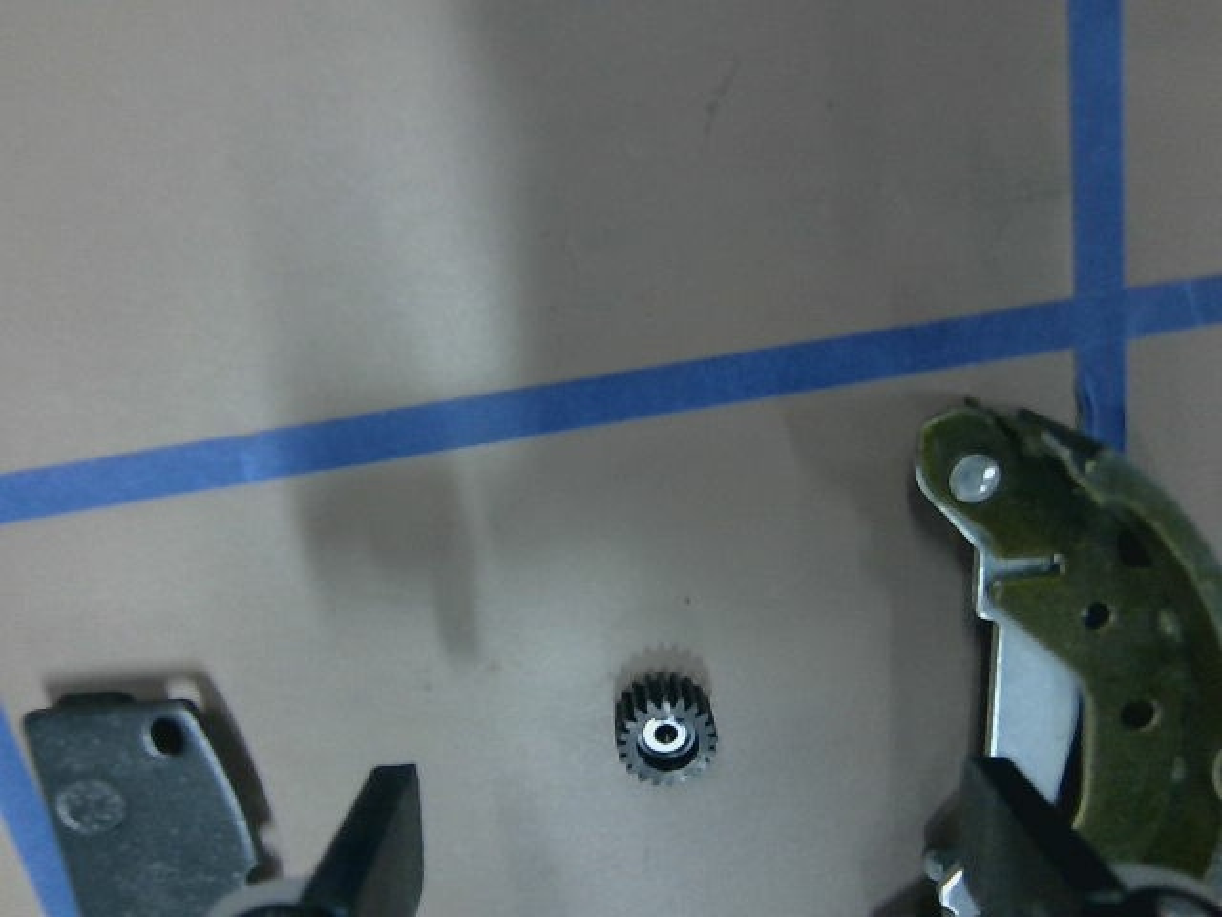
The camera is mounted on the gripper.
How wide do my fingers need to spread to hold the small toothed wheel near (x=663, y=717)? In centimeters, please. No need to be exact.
2 cm
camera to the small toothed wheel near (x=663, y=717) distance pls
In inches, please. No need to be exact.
7 in
